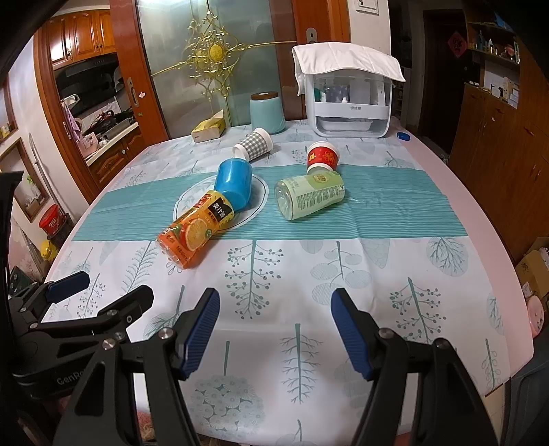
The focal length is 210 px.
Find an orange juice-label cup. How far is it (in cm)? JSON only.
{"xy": [189, 233], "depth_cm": 28.2}
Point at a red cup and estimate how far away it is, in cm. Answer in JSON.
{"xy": [323, 154], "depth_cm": 37.9}
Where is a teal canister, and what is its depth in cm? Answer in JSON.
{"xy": [266, 106], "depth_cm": 55.2}
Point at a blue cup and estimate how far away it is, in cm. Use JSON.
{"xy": [233, 182], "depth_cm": 35.3}
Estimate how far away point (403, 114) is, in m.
2.215
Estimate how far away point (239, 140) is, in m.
0.625
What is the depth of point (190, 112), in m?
0.723
